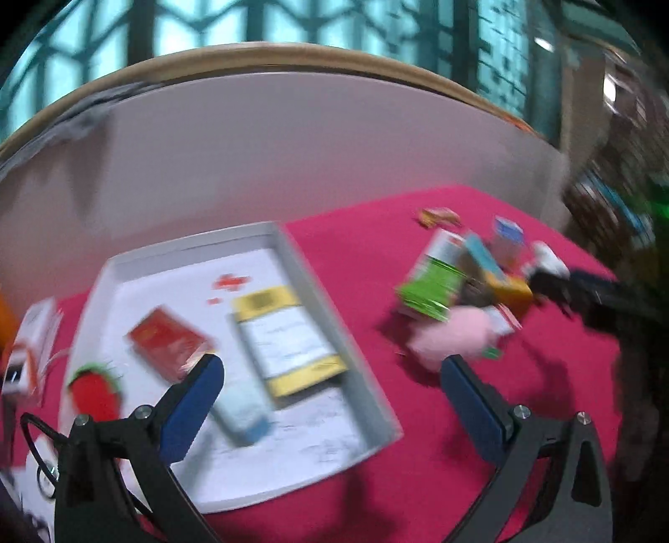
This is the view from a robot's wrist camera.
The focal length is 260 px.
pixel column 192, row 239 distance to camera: 304 mm
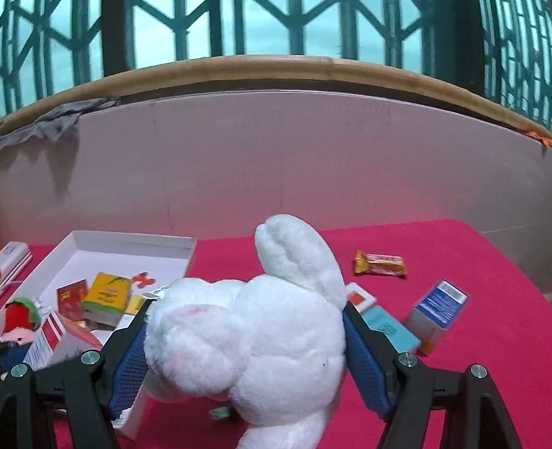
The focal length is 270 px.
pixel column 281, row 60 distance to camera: 388 mm
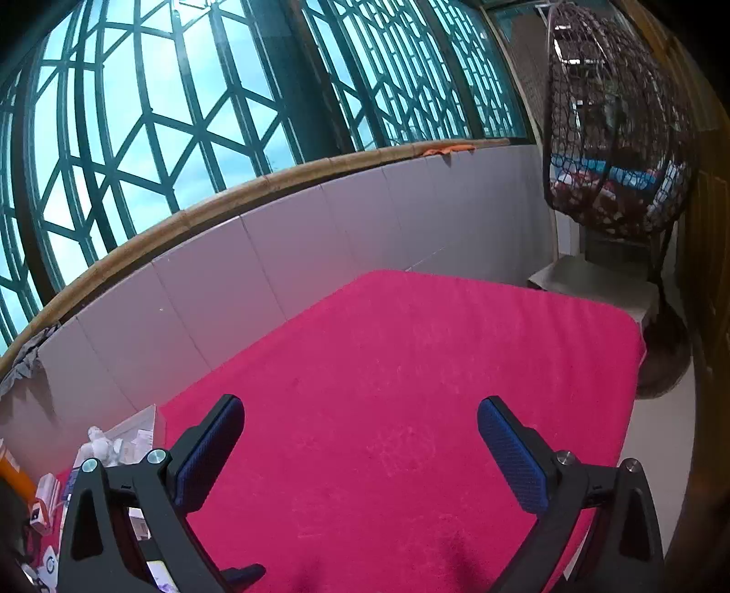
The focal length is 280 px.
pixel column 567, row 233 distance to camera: 1479 mm
